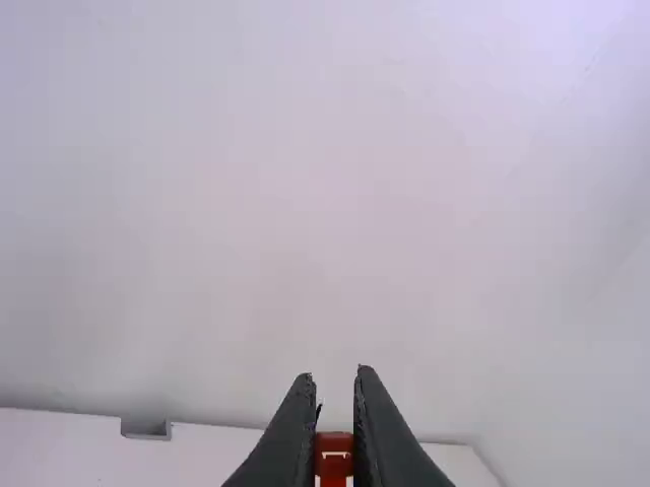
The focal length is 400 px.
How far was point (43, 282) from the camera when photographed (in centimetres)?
41.7

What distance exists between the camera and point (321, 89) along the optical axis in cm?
44.4

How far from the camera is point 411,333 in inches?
27.95

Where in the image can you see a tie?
(333, 456)

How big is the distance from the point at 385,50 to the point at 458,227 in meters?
0.302

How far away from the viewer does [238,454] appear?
1.877 ft

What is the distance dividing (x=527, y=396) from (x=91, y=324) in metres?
0.918

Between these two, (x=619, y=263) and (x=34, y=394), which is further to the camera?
(x=619, y=263)

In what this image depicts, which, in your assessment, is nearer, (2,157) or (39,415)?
(2,157)

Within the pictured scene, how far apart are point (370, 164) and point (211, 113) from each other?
0.207 m

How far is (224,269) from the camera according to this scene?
0.499 metres

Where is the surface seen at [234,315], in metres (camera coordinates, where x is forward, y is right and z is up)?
(0.536, -0.135, -0.092)

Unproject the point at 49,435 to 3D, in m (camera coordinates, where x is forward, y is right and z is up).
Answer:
(0.446, -0.323, -0.214)

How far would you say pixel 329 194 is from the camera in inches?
20.19

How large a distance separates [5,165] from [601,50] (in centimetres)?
76.4

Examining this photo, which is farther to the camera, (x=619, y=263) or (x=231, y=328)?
(x=619, y=263)

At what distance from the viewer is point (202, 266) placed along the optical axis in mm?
484

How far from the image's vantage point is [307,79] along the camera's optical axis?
0.432 m
